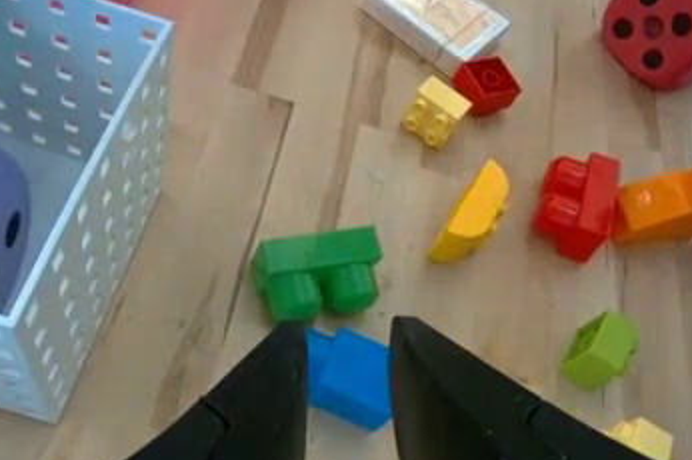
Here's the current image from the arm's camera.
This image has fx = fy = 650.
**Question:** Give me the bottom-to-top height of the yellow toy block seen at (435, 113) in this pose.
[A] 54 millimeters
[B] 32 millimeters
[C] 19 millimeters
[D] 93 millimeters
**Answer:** [B] 32 millimeters

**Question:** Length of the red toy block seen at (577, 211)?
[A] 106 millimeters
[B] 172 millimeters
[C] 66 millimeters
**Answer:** [C] 66 millimeters

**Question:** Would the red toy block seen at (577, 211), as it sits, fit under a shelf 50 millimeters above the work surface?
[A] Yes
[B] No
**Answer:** [A] Yes

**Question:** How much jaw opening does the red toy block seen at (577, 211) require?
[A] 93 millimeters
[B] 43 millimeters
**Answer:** [B] 43 millimeters

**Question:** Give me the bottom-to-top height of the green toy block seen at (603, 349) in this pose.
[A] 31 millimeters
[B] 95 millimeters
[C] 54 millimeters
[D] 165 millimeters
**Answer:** [A] 31 millimeters

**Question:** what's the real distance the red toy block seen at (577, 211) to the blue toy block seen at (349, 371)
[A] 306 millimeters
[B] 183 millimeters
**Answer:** [B] 183 millimeters

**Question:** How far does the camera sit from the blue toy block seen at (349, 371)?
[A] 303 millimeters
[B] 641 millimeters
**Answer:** [A] 303 millimeters

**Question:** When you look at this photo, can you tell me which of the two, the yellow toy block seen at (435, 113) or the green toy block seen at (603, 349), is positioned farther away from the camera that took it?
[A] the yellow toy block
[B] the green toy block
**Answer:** [A] the yellow toy block

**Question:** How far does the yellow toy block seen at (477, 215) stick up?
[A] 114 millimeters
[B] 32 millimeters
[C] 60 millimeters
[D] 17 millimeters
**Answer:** [B] 32 millimeters

